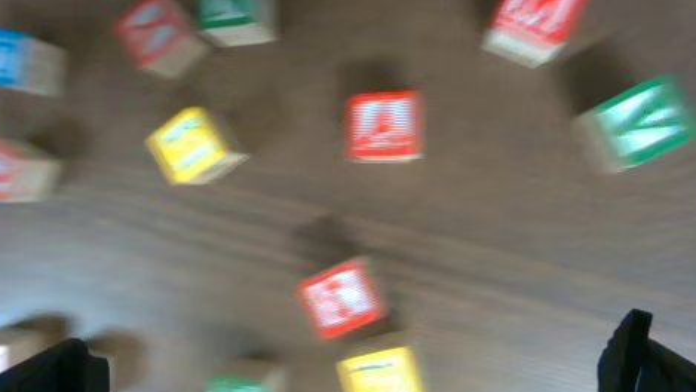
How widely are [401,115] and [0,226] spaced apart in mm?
274

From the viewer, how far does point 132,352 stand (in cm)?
29.2

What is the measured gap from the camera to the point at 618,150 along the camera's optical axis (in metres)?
0.21

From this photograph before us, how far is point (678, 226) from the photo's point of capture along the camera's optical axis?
0.769 feet

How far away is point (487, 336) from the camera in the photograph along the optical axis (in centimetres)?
25.2

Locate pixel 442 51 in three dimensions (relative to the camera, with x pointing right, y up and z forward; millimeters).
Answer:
(49, 76, 253)

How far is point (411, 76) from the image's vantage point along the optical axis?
256 millimetres

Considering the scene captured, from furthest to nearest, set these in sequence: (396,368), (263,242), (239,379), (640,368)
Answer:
1. (263,242)
2. (239,379)
3. (396,368)
4. (640,368)

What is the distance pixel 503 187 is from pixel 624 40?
90 millimetres

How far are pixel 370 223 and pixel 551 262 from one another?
9.3 centimetres

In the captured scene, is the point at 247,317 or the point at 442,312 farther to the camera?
the point at 247,317

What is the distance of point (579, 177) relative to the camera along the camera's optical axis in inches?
9.53

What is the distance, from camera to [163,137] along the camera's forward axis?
9.87 inches

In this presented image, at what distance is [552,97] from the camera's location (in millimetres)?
244

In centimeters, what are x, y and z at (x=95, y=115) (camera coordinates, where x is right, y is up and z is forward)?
(-15.7, 5.0, 29.2)

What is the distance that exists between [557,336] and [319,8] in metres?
0.21

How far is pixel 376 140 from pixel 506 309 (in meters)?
0.11

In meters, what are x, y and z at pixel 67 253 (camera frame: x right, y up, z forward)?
(-0.179, -0.037, 0.299)

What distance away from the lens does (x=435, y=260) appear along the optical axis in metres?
0.26

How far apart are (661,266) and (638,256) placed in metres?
0.01

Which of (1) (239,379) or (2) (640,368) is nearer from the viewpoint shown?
(2) (640,368)

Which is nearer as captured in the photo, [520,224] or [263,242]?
[520,224]

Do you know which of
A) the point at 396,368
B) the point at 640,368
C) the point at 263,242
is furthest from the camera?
the point at 263,242
